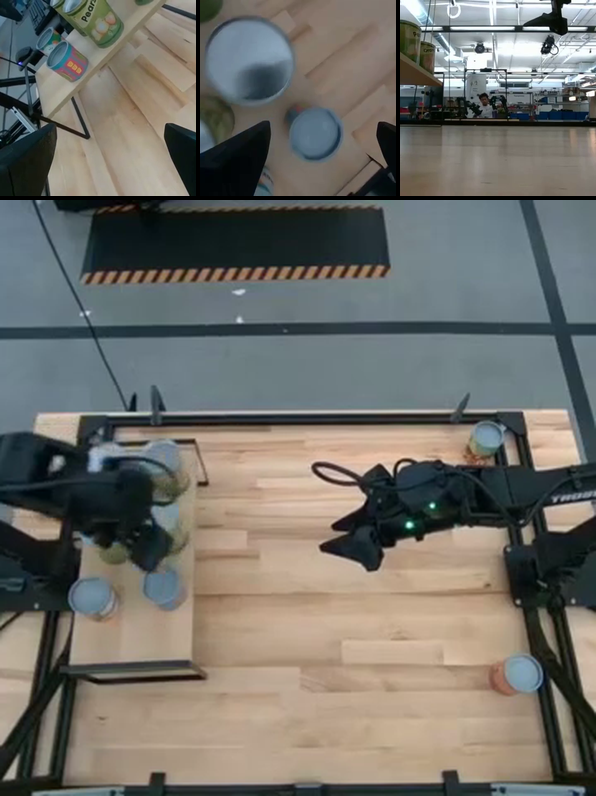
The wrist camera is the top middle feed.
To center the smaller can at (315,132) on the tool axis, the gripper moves 5 mm to the left and 49 mm down.
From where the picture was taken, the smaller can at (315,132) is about 202 mm away.
